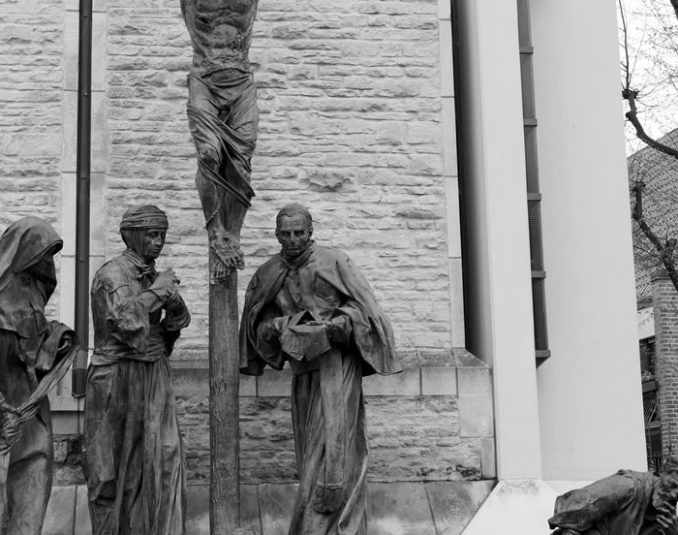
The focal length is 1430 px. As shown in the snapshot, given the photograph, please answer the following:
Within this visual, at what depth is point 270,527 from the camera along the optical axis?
9984mm

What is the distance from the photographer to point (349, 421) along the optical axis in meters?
9.17

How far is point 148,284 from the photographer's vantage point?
30.0 feet

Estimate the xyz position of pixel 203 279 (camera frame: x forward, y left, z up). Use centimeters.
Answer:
(1073, 101, -9)

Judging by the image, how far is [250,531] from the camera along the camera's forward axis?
351 inches

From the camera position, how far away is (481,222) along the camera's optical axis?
11.0 m

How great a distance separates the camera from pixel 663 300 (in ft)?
77.1

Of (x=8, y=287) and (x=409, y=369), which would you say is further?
(x=409, y=369)

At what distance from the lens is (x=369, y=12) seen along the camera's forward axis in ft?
37.4

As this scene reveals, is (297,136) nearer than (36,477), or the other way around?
(36,477)

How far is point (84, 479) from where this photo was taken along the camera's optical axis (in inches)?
393

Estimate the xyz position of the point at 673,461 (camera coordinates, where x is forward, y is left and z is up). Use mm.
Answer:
(9152, -2128, -1235)

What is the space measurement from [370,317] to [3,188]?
326cm

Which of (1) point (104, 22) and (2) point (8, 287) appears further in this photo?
(1) point (104, 22)

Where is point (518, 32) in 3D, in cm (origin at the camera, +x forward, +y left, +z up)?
(1169, -147, 192)

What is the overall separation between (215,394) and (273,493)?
1.37 meters

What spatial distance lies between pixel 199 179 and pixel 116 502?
210cm

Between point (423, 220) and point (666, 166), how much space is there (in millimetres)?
11711

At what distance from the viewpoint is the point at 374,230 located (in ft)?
36.1

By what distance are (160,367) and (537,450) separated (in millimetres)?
3054

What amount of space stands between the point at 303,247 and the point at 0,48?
127 inches
